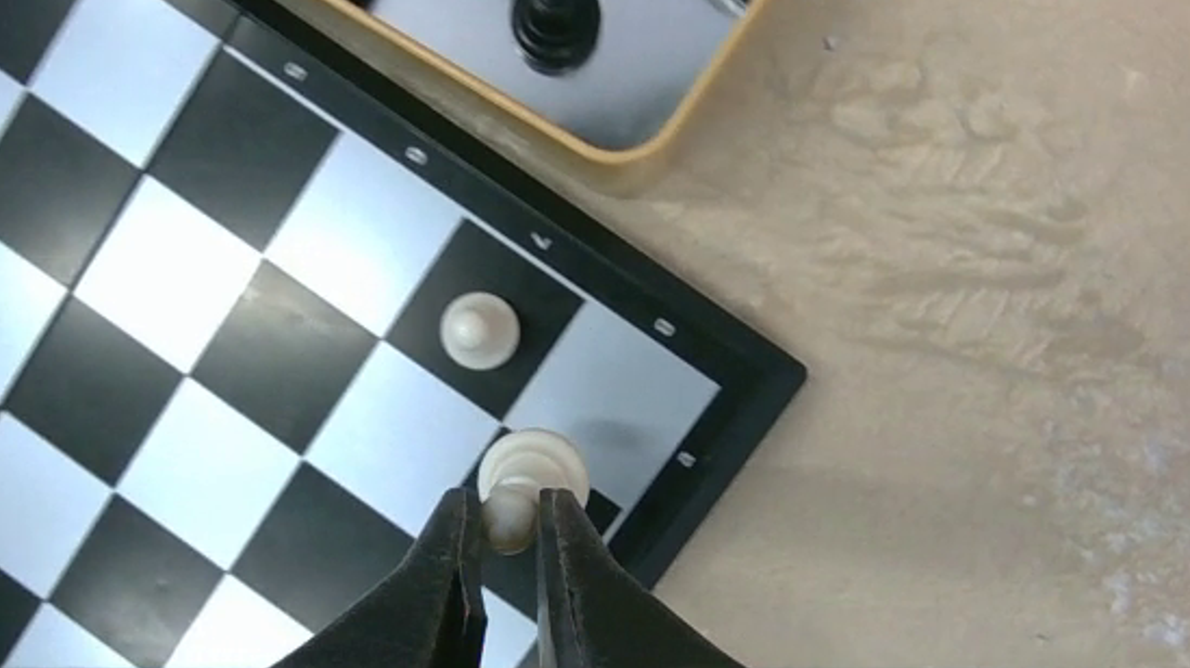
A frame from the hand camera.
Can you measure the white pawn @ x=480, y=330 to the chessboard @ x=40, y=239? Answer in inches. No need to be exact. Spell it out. Four inches.
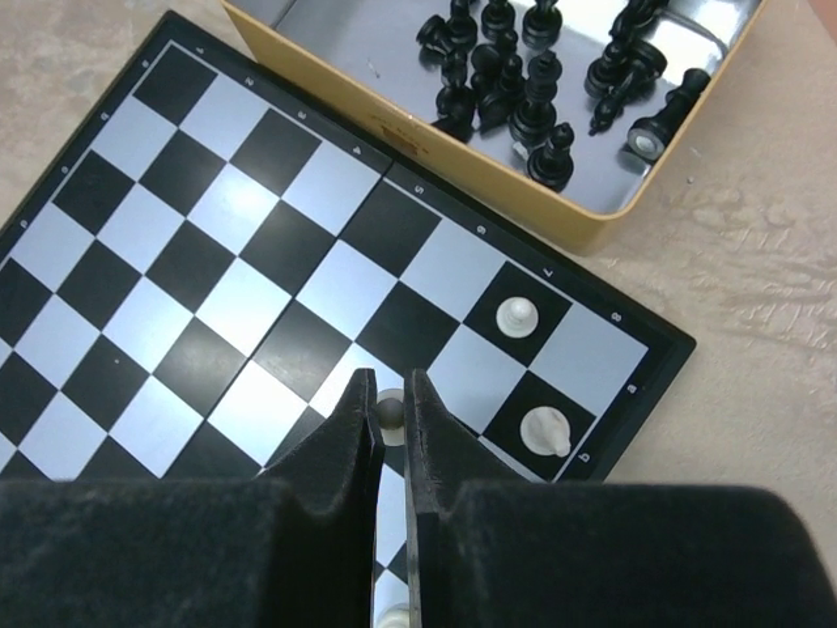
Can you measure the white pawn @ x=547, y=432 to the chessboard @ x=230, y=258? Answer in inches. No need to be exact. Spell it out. Six inches.
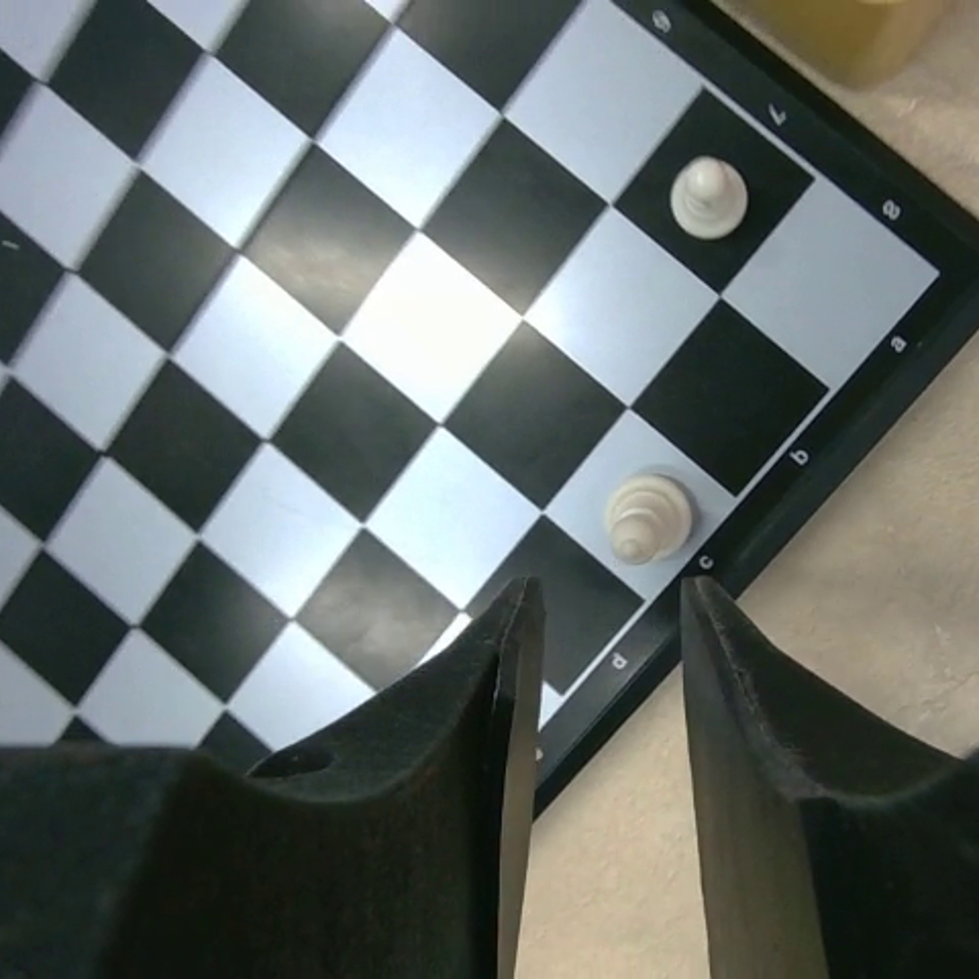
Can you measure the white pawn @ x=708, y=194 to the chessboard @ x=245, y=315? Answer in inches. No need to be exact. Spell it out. Four inches.
